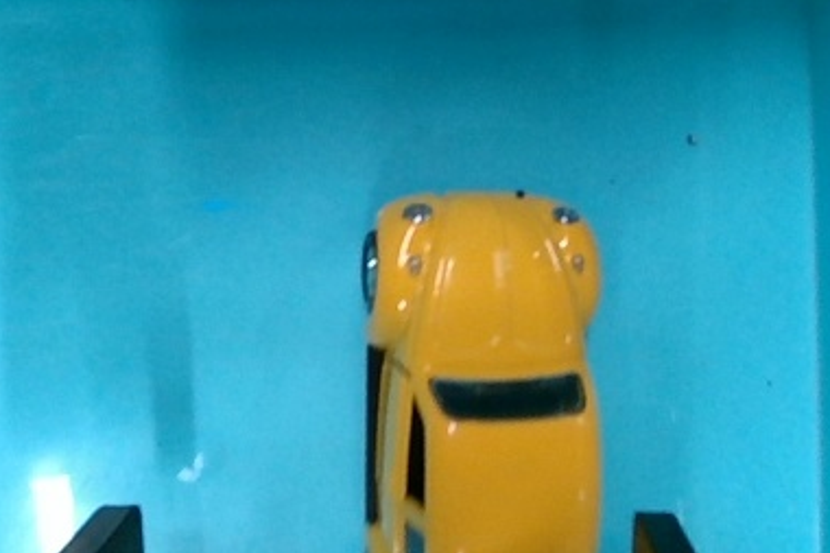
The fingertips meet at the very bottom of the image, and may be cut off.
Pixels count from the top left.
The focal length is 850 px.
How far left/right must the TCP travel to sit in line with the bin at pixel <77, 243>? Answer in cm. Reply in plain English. Measured sideways from the fingers, the position of the bin at pixel <77, 243> is 7.7 cm to the left.
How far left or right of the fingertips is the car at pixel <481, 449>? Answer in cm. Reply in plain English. The lateral move that lines the hand up with the car at pixel <481, 449> is 1.6 cm to the right.
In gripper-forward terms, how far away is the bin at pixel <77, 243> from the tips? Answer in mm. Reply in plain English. The fingertips would draw level with the bin at pixel <77, 243> after a forward move of 40 mm.
